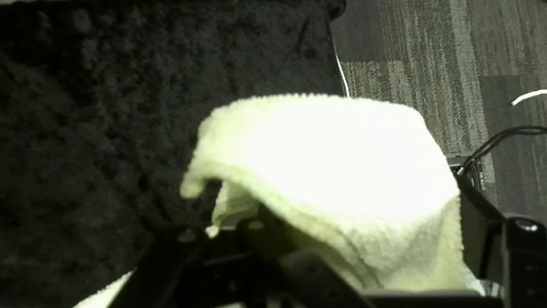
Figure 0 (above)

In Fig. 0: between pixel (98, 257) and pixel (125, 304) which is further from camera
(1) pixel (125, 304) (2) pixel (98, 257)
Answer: (2)
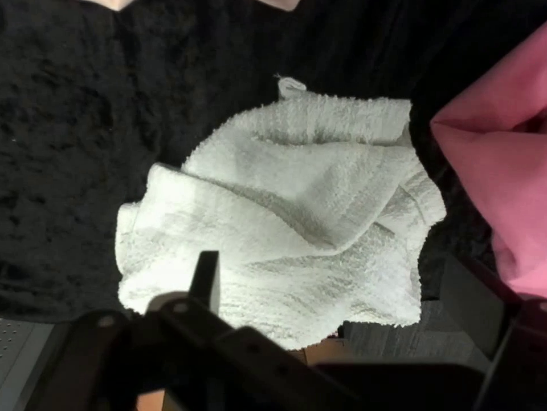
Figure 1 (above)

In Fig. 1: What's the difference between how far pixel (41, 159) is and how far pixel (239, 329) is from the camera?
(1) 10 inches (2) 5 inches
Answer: (2)
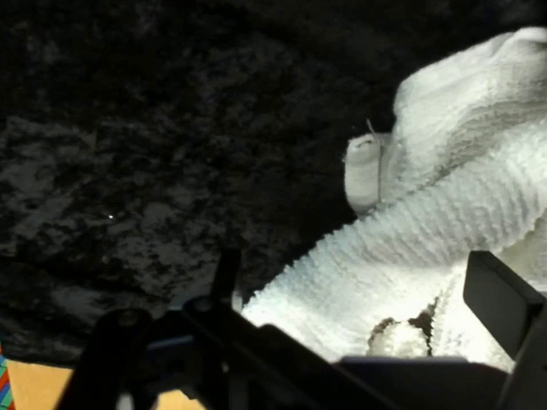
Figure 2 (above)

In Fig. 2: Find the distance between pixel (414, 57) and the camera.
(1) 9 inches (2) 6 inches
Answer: (2)
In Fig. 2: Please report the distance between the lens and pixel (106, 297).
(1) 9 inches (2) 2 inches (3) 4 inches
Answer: (1)
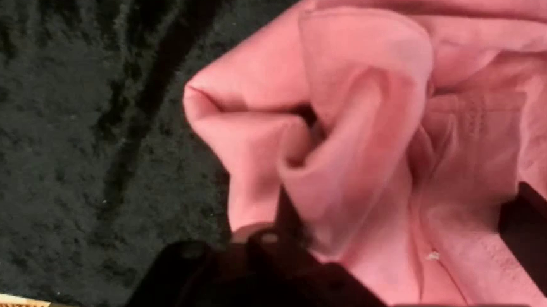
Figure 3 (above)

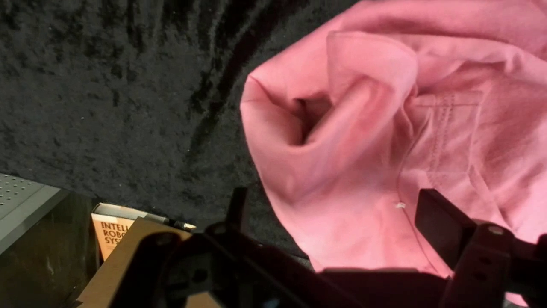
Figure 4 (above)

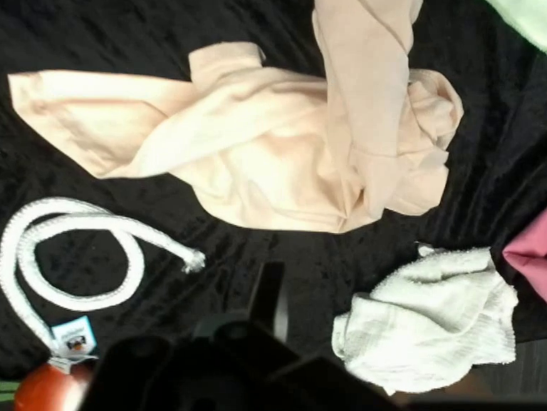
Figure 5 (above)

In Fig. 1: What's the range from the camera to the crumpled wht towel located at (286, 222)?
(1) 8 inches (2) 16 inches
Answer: (1)
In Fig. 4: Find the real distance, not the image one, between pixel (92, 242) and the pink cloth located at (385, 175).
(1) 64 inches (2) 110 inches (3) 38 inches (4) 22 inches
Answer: (1)
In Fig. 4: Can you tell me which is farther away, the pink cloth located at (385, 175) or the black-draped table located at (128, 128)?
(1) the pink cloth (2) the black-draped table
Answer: (2)
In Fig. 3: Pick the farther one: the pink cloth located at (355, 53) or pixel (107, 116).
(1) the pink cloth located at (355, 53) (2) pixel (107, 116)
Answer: (2)
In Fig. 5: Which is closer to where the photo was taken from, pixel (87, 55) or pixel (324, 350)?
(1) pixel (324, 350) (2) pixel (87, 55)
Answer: (2)
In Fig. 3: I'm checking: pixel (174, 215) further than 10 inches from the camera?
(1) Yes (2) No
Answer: (2)
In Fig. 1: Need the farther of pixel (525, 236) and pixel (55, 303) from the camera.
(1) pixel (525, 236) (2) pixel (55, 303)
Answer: (2)
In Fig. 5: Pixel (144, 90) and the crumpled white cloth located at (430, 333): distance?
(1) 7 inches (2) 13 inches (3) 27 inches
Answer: (2)
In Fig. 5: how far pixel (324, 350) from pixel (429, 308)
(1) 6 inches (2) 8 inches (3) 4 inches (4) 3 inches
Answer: (1)
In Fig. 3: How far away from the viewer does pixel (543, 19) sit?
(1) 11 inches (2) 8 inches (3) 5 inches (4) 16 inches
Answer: (3)
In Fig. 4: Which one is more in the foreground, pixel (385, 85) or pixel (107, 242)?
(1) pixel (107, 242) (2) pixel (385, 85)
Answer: (2)
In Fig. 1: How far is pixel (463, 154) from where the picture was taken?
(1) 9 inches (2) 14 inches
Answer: (1)
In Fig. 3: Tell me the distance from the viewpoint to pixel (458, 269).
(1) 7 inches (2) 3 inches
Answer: (1)
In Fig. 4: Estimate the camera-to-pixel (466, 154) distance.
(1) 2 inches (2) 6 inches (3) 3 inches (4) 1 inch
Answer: (2)
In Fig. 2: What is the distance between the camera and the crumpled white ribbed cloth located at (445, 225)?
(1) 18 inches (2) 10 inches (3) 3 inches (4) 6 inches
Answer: (4)
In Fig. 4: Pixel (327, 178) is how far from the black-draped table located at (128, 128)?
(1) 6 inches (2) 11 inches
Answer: (1)
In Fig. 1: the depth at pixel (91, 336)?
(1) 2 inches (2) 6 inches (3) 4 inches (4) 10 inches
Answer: (3)
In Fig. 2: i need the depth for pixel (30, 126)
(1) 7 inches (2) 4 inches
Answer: (1)
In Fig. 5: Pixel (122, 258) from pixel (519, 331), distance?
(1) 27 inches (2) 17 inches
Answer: (2)
